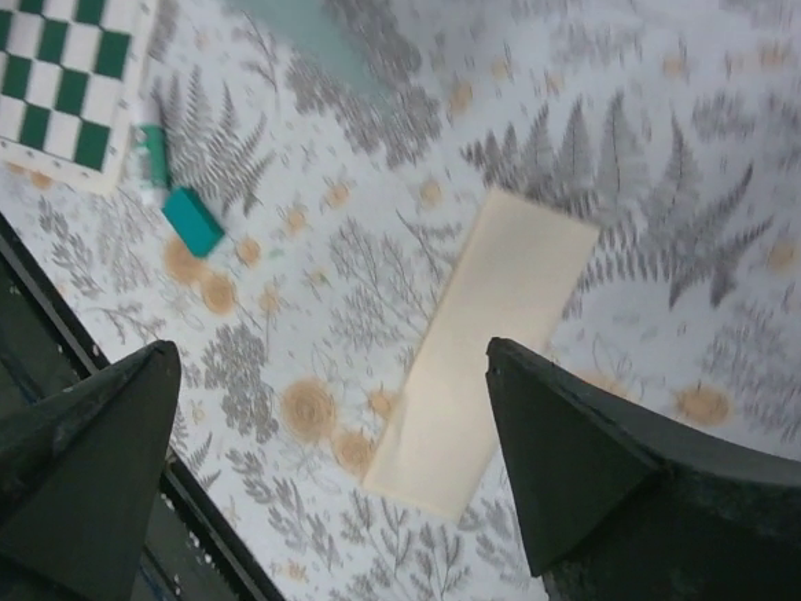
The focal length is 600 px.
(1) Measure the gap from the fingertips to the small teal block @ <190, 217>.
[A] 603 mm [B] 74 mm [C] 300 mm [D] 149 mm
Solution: C
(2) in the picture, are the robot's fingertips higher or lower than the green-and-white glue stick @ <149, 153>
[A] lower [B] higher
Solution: A
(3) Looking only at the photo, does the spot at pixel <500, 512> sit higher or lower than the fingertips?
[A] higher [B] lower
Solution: B
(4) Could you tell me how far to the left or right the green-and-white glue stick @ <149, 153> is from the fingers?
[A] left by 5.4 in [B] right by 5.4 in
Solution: A
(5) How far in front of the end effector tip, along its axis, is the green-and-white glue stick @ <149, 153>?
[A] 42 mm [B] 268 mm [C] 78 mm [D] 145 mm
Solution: B
